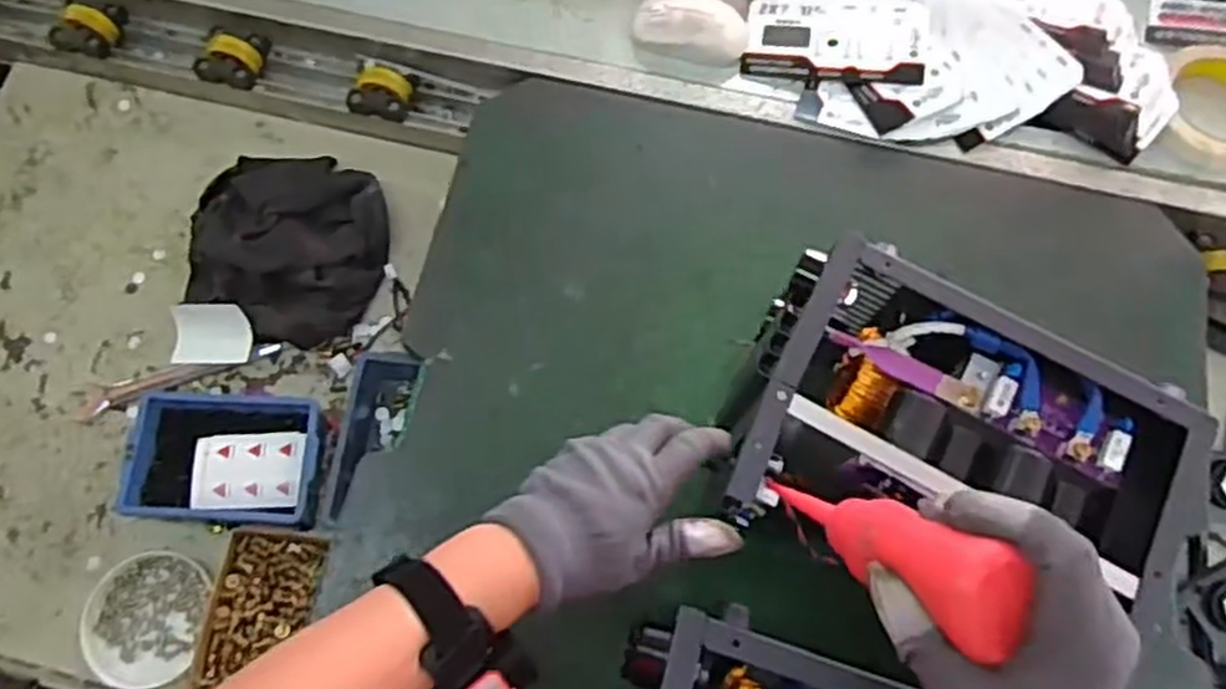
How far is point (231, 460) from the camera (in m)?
0.676
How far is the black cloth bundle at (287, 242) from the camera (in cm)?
77.7
